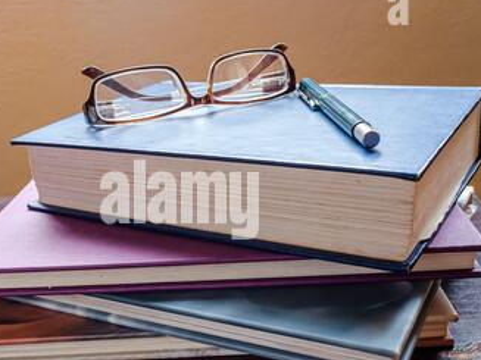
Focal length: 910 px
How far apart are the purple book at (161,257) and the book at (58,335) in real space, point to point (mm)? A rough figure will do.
Roughly 66 millimeters

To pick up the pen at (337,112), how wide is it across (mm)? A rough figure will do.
Roughly 11 millimeters

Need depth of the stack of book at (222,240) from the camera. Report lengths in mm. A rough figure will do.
Roughly 470 millimeters

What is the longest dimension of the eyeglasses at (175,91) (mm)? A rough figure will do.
Roughly 133 millimeters

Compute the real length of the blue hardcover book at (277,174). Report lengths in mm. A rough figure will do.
Roughly 228 millimeters

